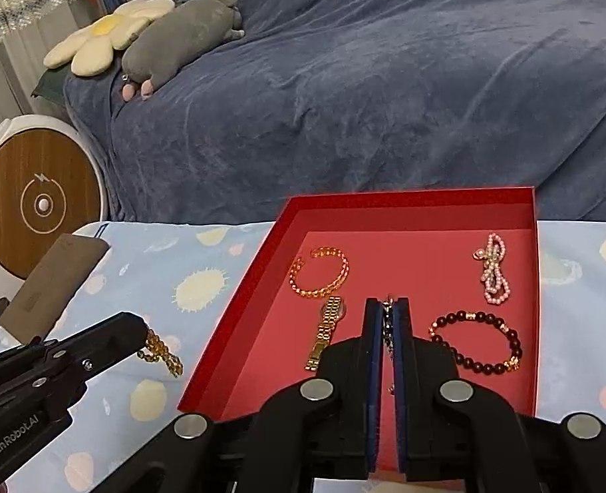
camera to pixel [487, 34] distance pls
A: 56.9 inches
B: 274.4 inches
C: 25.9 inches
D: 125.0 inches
C

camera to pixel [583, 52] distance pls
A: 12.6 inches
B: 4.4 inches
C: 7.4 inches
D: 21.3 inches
D

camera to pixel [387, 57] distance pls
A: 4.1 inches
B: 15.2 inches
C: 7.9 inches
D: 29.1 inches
D

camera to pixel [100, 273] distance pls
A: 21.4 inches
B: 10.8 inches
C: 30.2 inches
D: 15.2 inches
A

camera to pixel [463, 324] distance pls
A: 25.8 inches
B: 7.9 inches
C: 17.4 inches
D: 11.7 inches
D

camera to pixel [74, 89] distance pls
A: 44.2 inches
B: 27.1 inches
A

